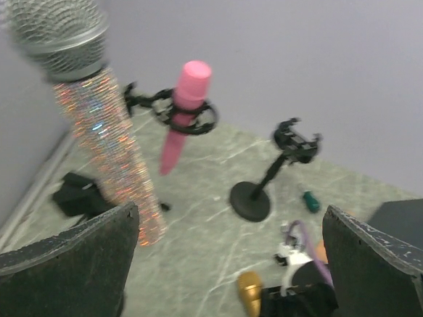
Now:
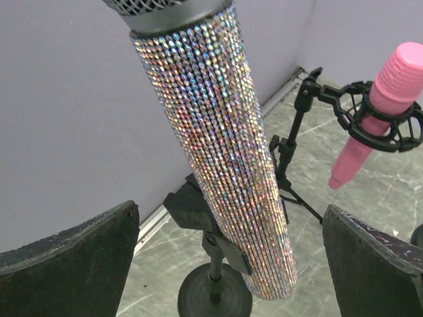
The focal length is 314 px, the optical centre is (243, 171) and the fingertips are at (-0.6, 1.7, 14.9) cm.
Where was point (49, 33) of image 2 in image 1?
out of view
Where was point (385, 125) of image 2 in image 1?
[189, 117]
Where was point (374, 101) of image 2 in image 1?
[177, 102]
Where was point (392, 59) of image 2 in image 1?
[183, 73]
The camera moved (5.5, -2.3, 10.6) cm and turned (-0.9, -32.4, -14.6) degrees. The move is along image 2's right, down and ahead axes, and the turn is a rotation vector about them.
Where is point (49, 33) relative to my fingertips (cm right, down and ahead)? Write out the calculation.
Same point in image 1: out of view, so can't triangulate
Estimated depth ~ 24.5 cm
Right of the camera ~ -15.3 cm
Down from the camera ~ -11.0 cm
Offset = (right, down, depth) - fingertips = (-15.3, -11.0, 24.5) - (-0.6, 1.7, 14.9) = (-14.7, -12.7, 9.6) cm
Would closing now pinch that exact spot? no
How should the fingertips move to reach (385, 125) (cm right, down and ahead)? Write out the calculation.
Same point in image 1: (189, 117)
Lens distortion: small
Without the rotation = (189, 117) rotated by (0.9, 32.4, 14.6) degrees = (390, 119)
Disparity in y = 119 - 125 = -6 px, too small to triangulate
Estimated depth ~ 33.1 cm
Right of the camera = (x - centre x) * depth / focal length = (385 - 243) * 33.1 / 314 = 15.0 cm
Down from the camera = (y - centre y) * depth / focal length = (125 - 171) * 33.1 / 314 = -4.8 cm
Offset = (right, down, depth) - fingertips = (15.0, -4.8, 33.1) - (-0.6, 1.7, 14.9) = (15.6, -6.5, 18.2) cm
Would closing now pinch that exact spot? no
